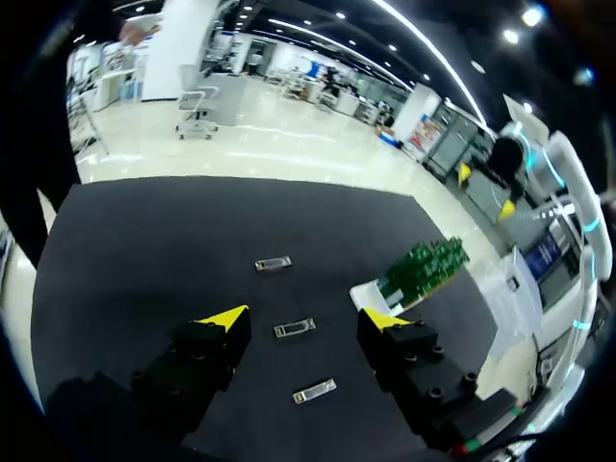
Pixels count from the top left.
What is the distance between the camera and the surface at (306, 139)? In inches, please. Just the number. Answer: 117.8
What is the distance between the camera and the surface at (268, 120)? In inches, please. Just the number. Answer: 119.3
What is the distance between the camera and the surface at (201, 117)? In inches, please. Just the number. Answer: 80.6
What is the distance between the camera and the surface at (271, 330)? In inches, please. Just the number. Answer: 9.8
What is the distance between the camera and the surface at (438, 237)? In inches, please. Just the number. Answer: 25.9
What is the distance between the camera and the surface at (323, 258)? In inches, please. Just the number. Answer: 14.7
